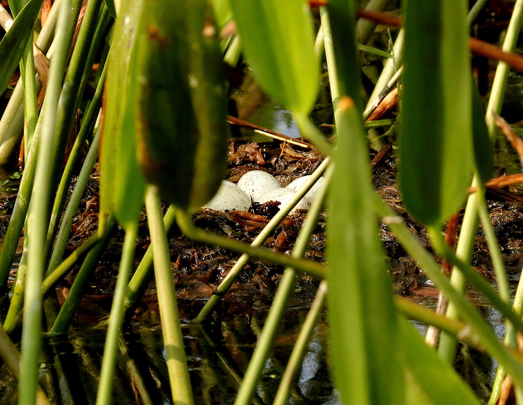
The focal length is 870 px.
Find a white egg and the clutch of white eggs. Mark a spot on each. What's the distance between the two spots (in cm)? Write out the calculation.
White egg: at (284, 198), depth ≈ 78.0 cm
Clutch of white eggs: at (260, 192), depth ≈ 81.7 cm
Offset across the image ≈ 2.2 cm
Depth offset = 81.7 - 78.0 = 3.7 cm
Total distance = √(offset across the image² + depth offset²) = √(2.2² + 3.7²) = 4.3 cm
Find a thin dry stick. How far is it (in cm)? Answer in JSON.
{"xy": [267, 133], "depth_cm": 93.3}
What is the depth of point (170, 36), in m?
0.373
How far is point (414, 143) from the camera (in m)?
0.384
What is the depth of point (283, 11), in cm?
37.7
